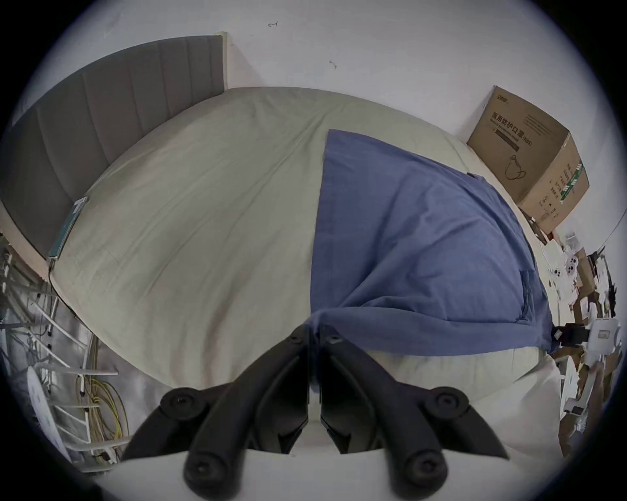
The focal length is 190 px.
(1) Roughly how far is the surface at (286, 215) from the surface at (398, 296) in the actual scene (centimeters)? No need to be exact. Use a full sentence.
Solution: Measured point to point, the surface at (286, 215) and the surface at (398, 296) are 16 cm apart.
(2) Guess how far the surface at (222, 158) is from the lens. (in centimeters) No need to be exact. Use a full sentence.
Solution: From the lens, the surface at (222, 158) is about 28 cm away.
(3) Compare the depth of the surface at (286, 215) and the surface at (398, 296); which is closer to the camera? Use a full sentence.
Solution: Out of the surface at (286, 215) and the surface at (398, 296), closest to the camera is the surface at (398, 296).
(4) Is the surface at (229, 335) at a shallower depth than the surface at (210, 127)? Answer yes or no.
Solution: Yes.
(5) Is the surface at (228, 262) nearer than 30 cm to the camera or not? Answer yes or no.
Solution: Yes.
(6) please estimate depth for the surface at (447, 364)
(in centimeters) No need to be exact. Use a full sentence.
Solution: The camera sees the surface at (447, 364) at a depth of 15 cm.
